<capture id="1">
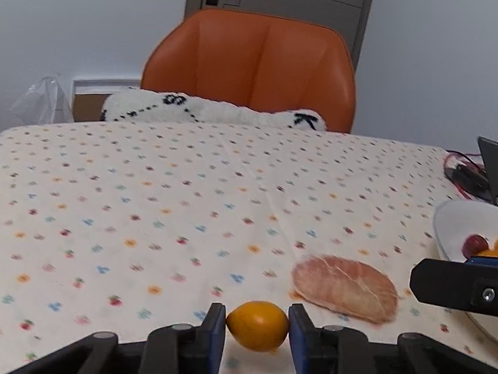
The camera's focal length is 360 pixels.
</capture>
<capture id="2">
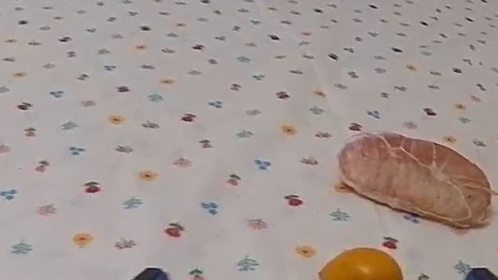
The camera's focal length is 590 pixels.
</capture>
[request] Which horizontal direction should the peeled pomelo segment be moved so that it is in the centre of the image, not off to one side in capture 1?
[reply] left
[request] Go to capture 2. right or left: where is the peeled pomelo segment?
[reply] right
